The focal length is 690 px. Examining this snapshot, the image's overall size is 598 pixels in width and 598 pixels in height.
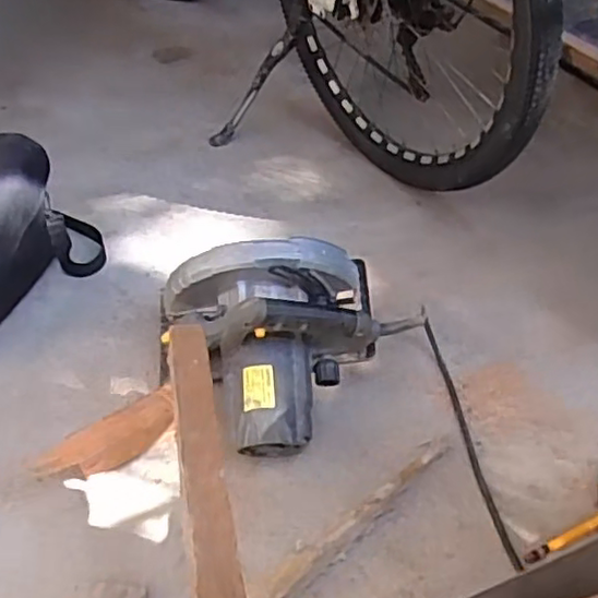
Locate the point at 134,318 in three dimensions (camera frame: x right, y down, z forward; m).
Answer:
(-0.237, 0.027, 0.995)

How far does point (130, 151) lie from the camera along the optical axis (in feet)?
4.321

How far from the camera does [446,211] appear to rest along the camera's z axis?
119.2 centimetres

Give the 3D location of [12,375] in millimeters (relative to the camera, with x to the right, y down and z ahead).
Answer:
(-378, 101, 906)

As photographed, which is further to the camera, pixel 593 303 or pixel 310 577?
pixel 593 303

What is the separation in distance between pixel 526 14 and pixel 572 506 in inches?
22.07

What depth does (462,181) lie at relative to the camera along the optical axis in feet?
3.579

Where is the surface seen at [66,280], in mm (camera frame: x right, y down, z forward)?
(-358, -28, 1051)

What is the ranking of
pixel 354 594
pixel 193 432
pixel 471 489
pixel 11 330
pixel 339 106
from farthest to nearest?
pixel 339 106
pixel 11 330
pixel 471 489
pixel 354 594
pixel 193 432

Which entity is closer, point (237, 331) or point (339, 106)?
point (237, 331)

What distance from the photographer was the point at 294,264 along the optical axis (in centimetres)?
79.1

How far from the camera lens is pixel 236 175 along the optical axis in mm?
1251

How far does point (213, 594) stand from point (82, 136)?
3.545 feet

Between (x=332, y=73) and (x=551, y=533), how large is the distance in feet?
2.954

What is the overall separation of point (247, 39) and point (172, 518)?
4.321 ft

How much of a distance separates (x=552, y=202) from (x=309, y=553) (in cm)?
77.8

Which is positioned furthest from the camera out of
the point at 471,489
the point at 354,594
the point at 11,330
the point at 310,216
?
the point at 310,216

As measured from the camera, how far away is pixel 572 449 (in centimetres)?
83.0

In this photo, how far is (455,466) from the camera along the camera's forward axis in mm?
796

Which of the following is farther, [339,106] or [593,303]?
[339,106]

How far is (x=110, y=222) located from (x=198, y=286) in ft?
1.364

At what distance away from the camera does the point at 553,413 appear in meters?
0.868

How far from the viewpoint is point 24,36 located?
1778 millimetres
